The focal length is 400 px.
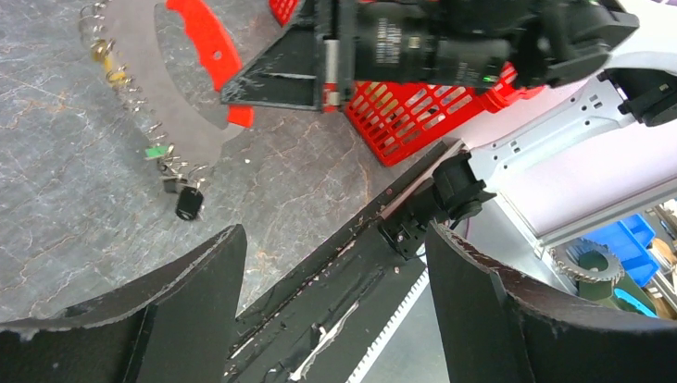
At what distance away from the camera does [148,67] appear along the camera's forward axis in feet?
1.03

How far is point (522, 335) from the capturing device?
0.07 meters

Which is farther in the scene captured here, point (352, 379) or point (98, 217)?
point (352, 379)

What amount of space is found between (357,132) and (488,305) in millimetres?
633

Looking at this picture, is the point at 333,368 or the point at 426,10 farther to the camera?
the point at 333,368

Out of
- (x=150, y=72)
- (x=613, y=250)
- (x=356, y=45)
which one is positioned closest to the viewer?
(x=356, y=45)

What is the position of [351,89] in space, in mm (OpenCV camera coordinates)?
(9, -70, 272)

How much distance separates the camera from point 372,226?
0.62 meters

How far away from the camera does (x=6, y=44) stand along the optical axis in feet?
1.41

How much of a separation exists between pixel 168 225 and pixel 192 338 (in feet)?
1.24

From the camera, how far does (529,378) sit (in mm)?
70

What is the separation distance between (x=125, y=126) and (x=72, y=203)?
11.3cm

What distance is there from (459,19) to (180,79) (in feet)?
1.38

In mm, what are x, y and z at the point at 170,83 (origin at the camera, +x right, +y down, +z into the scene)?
(-135, -87, 320)

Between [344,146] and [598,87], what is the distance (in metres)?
0.37

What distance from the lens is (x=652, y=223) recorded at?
1159mm

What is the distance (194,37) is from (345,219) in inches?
14.02

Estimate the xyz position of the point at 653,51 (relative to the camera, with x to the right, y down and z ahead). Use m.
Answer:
(0.270, -0.120, 0.335)

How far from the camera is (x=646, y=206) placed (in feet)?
2.46

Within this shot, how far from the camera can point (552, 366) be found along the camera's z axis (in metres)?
0.06

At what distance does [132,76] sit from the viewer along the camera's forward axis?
12.39 inches

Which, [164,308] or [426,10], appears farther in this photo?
[426,10]

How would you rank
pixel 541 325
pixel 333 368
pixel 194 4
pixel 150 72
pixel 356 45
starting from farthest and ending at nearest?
pixel 333 368 → pixel 150 72 → pixel 194 4 → pixel 356 45 → pixel 541 325
